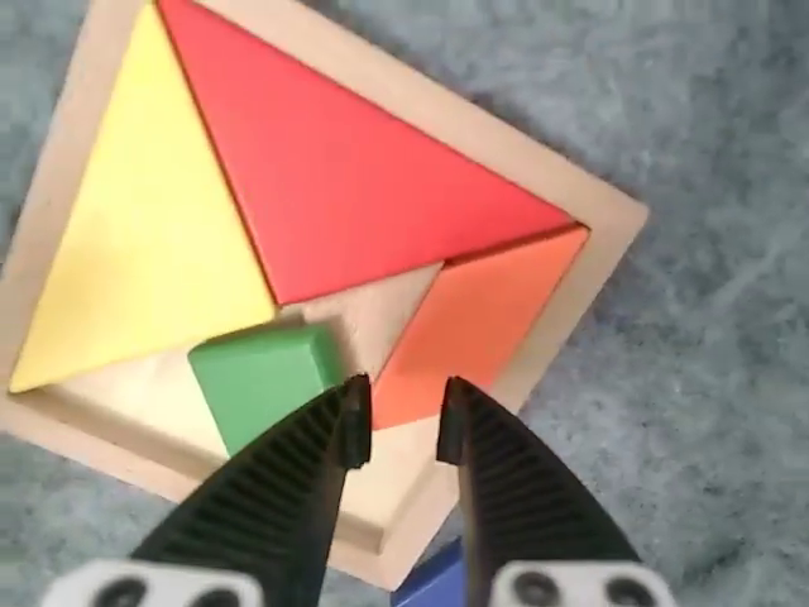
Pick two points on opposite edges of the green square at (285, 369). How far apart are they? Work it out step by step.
Physical span ~ 3.6 cm
Edges: (206, 403), (337, 347)
Span in the image = sqrt((337 - 206)**2 + (403 - 347)**2) = 142 px
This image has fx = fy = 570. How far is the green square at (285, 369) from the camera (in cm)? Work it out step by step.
Depth = focal length * physical span / span in the image = 570 * 3.6 / 142 = 14.5 cm
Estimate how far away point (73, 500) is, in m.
0.161
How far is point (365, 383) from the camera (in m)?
0.121
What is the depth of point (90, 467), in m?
0.158
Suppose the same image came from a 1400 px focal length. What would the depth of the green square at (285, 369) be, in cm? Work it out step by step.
Depth = focal length * physical span / span in the image = 1400 * 3.6 / 142 = 35.5 cm
